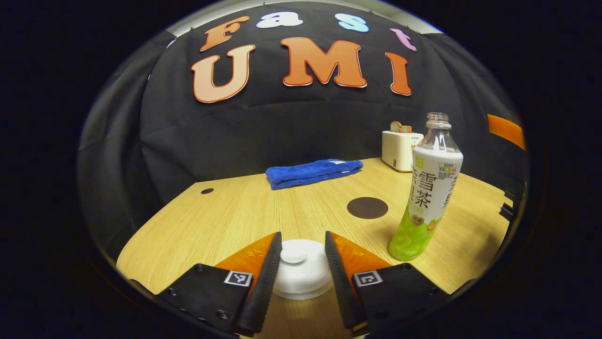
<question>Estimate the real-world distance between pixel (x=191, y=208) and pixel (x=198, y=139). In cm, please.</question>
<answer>About 34.5 centimeters.</answer>
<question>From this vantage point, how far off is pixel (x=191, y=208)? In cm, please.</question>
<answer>About 36.4 centimeters.</answer>
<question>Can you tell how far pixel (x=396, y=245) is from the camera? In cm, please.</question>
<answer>About 15.2 centimeters.</answer>
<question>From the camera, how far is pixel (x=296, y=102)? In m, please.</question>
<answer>About 0.526 meters.</answer>
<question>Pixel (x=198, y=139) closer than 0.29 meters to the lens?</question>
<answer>No.</answer>
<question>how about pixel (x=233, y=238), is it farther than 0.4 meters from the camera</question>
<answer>No.</answer>
